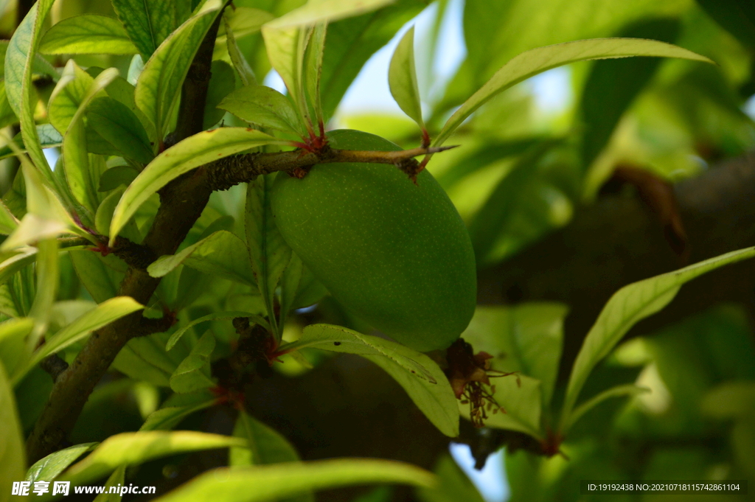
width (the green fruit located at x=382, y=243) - 43 mm
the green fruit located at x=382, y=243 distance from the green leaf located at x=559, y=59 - 67 mm
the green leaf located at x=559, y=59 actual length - 70 mm
